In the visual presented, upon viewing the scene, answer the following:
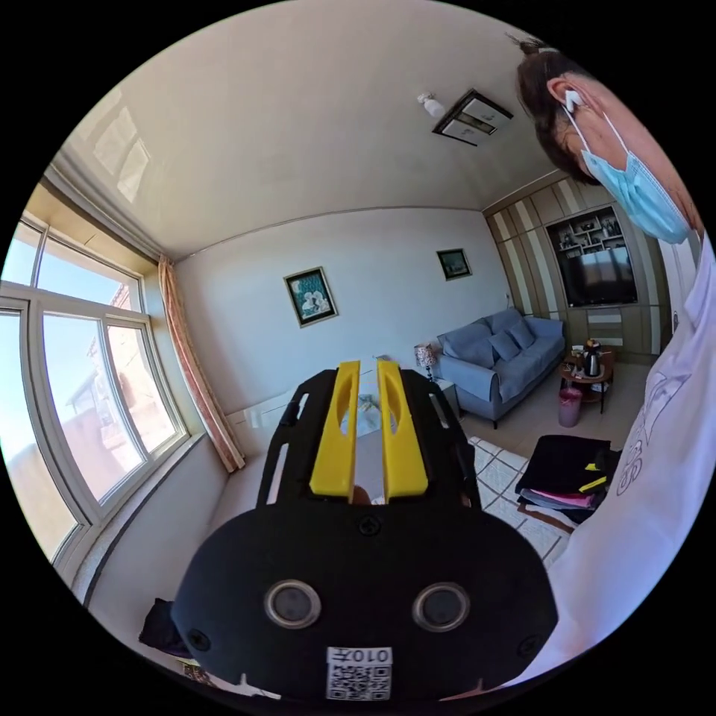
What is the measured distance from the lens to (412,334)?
2832 millimetres

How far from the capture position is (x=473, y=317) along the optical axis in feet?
10.13

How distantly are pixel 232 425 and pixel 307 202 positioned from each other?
2.90 m

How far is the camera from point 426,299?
9.369 ft

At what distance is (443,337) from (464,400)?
90.1 cm

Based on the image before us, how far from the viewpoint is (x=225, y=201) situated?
4.814 feet

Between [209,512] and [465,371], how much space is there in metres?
3.01

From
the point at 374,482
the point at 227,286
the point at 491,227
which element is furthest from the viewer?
the point at 491,227

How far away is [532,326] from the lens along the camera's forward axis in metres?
2.88

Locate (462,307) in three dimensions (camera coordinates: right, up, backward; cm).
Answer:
(162.8, 89.4, -302.5)

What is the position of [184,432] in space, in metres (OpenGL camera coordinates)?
(-1.964, -0.760, -1.777)

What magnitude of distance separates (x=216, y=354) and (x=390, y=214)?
3.08 meters

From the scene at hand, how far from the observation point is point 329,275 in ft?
8.23

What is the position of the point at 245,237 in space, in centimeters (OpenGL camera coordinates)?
(-148.5, 163.1, -217.0)

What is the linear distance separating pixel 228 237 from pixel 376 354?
8.167ft

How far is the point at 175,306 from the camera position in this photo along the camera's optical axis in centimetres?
168.3

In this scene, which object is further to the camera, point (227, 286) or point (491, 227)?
point (491, 227)

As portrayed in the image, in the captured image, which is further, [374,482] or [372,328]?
[372,328]

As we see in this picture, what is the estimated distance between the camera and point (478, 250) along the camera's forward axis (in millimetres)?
3064

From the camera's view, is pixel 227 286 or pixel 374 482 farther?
pixel 227 286

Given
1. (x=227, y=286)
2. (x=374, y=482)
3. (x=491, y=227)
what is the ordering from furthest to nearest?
(x=491, y=227), (x=227, y=286), (x=374, y=482)

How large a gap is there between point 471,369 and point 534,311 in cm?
239.0

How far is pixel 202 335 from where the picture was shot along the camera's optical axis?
2119 mm
